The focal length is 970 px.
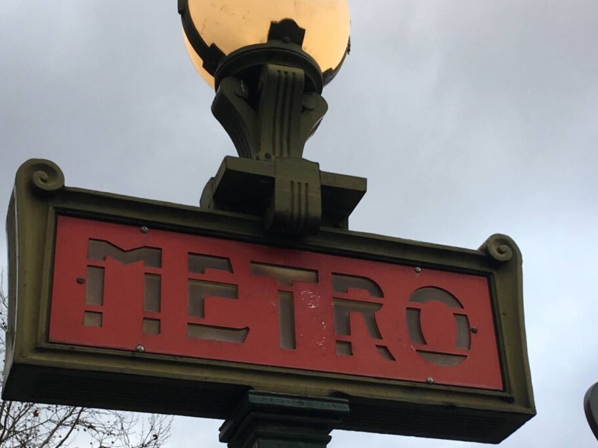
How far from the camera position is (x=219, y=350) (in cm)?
297

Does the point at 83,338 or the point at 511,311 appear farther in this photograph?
the point at 511,311

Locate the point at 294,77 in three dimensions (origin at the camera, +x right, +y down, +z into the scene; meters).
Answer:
(-0.02, -0.53, 3.50)

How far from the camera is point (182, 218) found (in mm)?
3199

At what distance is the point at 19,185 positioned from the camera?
119 inches

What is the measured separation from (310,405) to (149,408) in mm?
525

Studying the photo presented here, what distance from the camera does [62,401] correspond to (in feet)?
9.81

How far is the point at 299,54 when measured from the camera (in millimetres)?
3555

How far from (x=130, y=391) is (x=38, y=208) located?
640 mm

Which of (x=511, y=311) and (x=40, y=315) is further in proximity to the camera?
(x=511, y=311)

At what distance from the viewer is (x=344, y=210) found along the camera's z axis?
340 centimetres

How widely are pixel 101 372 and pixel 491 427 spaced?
53.9 inches

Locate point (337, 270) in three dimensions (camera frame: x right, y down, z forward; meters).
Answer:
(0.13, 0.16, 3.30)

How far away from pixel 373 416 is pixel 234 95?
1.25 m

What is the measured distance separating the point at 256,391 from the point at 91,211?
0.79m

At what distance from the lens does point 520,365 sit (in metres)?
3.35

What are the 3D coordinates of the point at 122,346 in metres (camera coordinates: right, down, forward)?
(-0.52, 0.36, 2.86)

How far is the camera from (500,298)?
11.4ft

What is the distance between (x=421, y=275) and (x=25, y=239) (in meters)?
1.36

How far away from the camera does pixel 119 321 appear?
9.55ft

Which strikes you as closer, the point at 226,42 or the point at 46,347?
the point at 46,347
